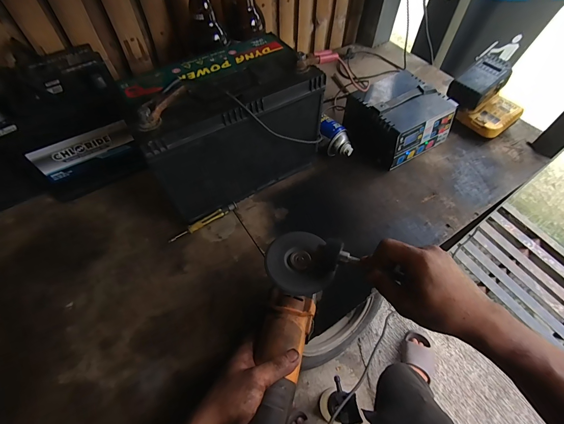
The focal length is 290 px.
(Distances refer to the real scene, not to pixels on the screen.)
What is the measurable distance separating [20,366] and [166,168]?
13.62 inches

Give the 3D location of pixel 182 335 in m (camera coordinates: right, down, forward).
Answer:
(-0.149, 0.185, 0.431)

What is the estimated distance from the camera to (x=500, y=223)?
1.415 metres

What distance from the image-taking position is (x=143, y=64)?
0.633 metres

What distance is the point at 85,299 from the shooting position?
1.511ft

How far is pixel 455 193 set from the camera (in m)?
0.575

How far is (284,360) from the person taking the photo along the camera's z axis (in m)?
0.329

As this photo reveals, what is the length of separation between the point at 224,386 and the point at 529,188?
184.4 cm

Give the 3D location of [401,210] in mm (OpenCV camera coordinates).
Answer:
(230, -3, 550)

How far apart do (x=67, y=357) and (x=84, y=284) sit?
111 millimetres

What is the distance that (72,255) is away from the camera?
505 mm

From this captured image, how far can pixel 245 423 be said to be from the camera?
29.0cm

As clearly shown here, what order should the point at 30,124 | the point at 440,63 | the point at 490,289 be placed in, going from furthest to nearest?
the point at 490,289 > the point at 440,63 > the point at 30,124

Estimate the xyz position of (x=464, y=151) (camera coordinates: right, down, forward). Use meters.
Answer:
(0.407, -0.136, 0.640)

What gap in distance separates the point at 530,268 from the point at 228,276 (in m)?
1.485

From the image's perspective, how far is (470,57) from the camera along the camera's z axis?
52.03 inches

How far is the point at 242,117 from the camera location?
0.420 m

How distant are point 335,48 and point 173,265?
810 millimetres

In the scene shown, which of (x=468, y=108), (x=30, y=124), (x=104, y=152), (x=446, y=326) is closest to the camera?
(x=446, y=326)

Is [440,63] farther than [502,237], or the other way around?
[502,237]

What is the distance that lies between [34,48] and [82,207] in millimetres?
303

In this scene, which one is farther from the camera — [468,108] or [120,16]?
[468,108]

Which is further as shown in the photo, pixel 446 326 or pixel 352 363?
pixel 352 363
